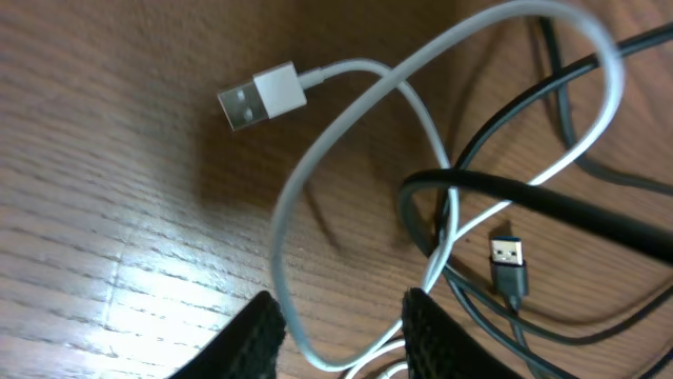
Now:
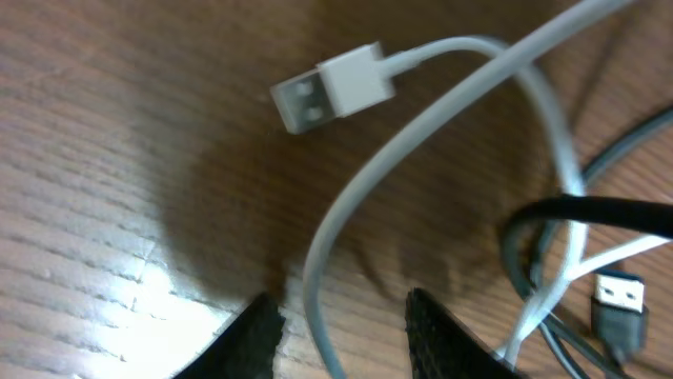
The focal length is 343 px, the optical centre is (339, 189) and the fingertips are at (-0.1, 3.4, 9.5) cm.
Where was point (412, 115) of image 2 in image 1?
[329, 121]
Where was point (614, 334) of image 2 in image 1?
[508, 287]
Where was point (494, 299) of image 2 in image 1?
[411, 263]
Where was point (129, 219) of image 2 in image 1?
[111, 210]
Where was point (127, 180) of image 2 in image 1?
[109, 179]
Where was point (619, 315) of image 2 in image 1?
[509, 270]
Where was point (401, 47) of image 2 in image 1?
[313, 66]
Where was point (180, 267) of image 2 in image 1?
[153, 248]
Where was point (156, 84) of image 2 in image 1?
[128, 102]
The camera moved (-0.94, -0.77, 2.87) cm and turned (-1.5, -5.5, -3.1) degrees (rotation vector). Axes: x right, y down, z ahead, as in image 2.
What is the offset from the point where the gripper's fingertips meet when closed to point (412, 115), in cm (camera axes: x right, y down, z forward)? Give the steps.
Same point in image 1: (329, 121)
Lens distortion: small
Corrected for the turn = (329, 121) rotated by (1.5, 5.5, 3.1) degrees = (366, 112)
Disparity in x = 366 - 412 = -46 px
Pixels from centre = 366 - 339 = 27 px
Depth = (focal length × move right - pixels from centre × move ahead) / disparity = (343 × (-0.94) - 27 × 2.87) / (-46) = (-322.42 - 77.49) / (-46) = -399.91 / (-46) = 8.7 cm
Right of the camera = (x - centre x) × depth / focal length = (412 - 339) × 8.7 / 343 = 1.9 cm
Down from the camera = (y - centre y) × depth / focal length = (115 - 189) × 8.7 / 343 = -1.9 cm
Offset = (right, down, depth) - fingertips = (1.9, -1.9, 8.7) - (-0.1, 3.4, 9.5) = (2.0, -5.3, -0.8) cm
If I closed now, would that point be between the fingertips? no
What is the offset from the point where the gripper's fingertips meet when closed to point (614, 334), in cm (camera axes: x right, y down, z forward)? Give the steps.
Same point in image 1: (508, 287)
Lens distortion: small
Corrected for the turn = (508, 287) rotated by (1.5, 5.5, 3.1) degrees = (544, 293)
Disparity in x = 544 - 614 = -70 px
Pixels from centre = 544 - 339 = 205 px
Depth = (focal length × move right - pixels from centre × move ahead) / disparity = (343 × (-0.94) - 205 × 2.87) / (-70) = (-322.42 - 588.35) / (-70) = -910.77 / (-70) = 13.0 cm
Right of the camera ≈ 10.6 cm
Down from the camera ≈ 5.6 cm
Offset = (right, down, depth) - fingertips = (10.6, 5.6, 13.0) - (-0.1, 3.4, 9.5) = (10.7, 2.2, 3.5) cm
If I closed now, would that point be between the fingertips? no
